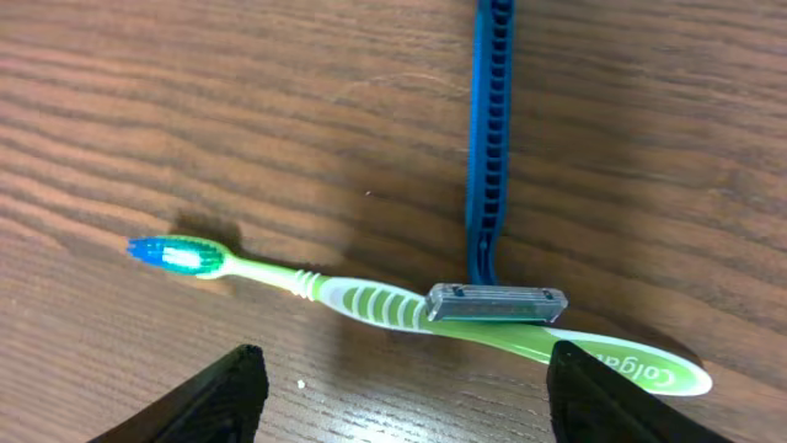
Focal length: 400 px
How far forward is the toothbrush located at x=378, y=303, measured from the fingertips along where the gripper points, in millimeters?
30mm

